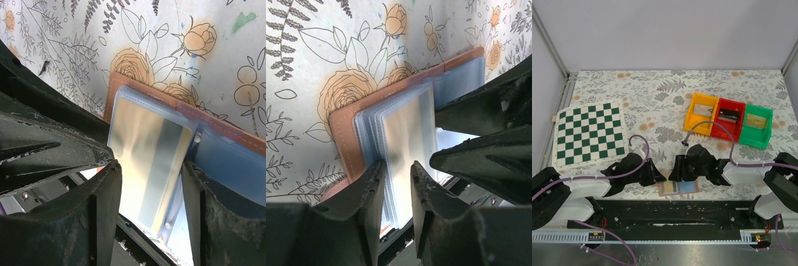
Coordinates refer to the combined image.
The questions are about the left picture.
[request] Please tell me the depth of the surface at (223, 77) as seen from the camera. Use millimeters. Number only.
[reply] 122
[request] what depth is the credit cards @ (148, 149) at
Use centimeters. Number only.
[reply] 15.8
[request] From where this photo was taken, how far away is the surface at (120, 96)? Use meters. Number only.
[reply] 0.165
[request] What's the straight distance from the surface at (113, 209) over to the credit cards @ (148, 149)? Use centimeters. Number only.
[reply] 5.2
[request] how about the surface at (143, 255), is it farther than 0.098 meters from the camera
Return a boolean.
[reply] True
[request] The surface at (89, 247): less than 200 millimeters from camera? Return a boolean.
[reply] True
